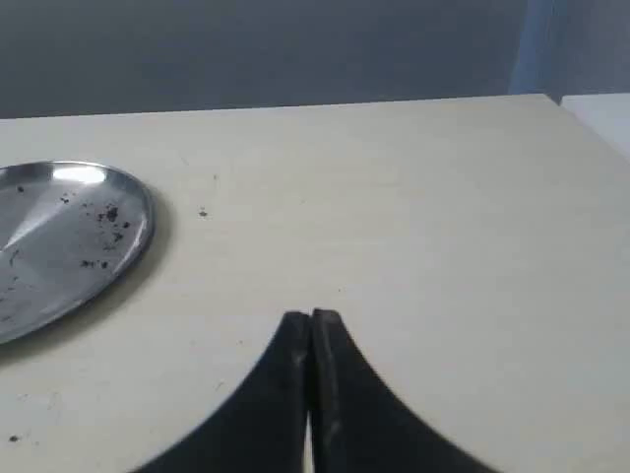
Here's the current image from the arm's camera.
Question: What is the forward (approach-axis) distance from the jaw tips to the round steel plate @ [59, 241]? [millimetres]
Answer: 302 mm from the fingertips.

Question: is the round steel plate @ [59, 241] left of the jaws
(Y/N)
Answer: Y.

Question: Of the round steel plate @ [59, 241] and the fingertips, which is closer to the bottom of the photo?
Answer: The fingertips are nearer the bottom of the photo than the round steel plate @ [59, 241].

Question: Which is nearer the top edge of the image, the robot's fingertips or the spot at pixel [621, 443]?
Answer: The robot's fingertips are nearer the top of the image than the spot at pixel [621, 443].

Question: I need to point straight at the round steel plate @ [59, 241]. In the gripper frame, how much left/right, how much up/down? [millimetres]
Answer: It's 223 mm to the left and 102 mm down in the gripper's frame.

